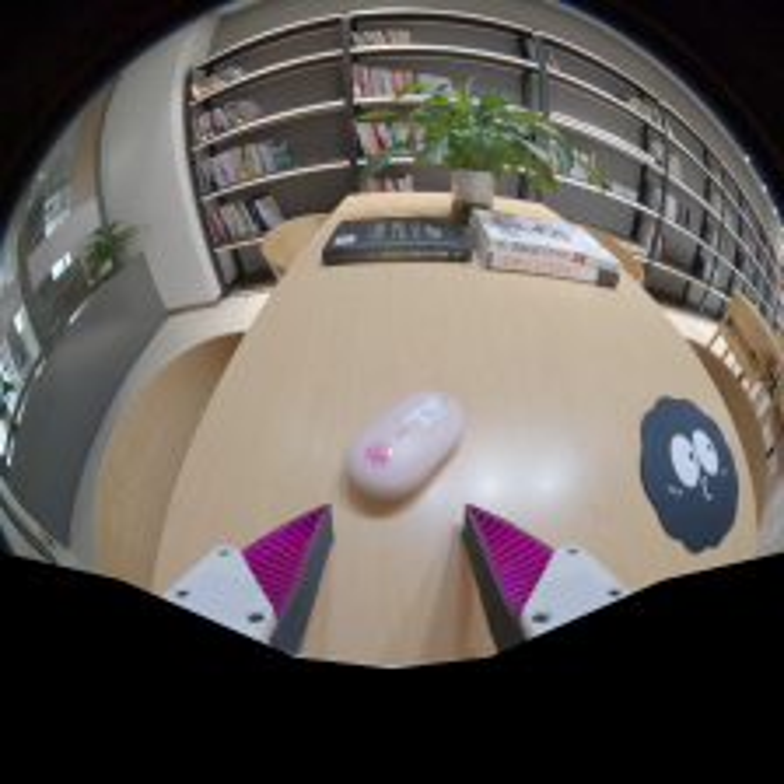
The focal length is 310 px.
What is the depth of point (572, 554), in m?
0.09
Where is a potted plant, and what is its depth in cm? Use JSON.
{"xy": [481, 141], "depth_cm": 37.9}
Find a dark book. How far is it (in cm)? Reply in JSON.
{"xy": [397, 239], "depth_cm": 46.4}
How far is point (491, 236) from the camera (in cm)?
42.2
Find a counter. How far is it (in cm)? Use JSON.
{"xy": [316, 351], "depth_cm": 32.5}
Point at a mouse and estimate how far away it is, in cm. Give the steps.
Pixel: (407, 439)
Edge pixels: (378, 416), (432, 470)
Size in pixels = sqrt((432 - 378)**2 + (470 - 416)**2) = 76 px
Actual size ~ 5.6 cm
Depth = focal length * actual size / size in pixels = 310 * 5.6 / 76 = 22.8 cm
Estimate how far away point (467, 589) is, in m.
0.16
